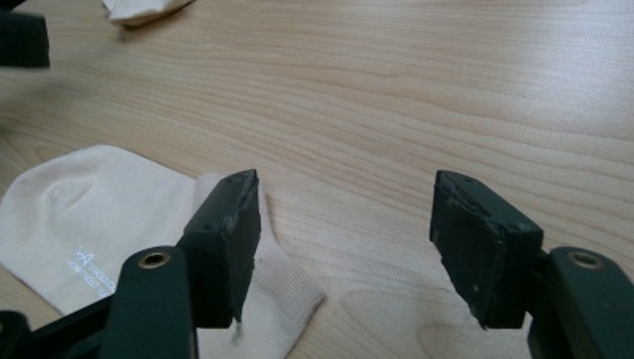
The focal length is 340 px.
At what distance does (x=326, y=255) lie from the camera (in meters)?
0.15

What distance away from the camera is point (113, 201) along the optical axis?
0.19 meters

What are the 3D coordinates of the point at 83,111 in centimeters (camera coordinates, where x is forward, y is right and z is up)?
(24.8, -17.0, 4.9)

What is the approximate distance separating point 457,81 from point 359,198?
0.301 ft

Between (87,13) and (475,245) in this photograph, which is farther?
(87,13)

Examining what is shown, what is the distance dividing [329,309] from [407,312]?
29 mm

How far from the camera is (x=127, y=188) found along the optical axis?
19.1 centimetres

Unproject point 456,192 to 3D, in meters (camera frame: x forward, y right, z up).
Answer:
(0.088, 0.036, -0.003)

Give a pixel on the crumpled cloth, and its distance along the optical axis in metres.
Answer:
(146,3), 0.287 metres

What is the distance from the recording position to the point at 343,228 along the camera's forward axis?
0.501 feet

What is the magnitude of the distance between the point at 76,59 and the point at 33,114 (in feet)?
0.22

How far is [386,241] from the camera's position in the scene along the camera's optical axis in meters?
0.14

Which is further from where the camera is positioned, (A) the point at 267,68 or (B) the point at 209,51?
(B) the point at 209,51

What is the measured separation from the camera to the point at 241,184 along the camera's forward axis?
0.09 m

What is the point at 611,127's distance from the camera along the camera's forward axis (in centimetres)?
15.5

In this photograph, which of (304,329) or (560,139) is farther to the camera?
(560,139)

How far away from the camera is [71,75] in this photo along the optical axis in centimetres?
28.2

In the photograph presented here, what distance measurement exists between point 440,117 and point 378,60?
0.200 feet
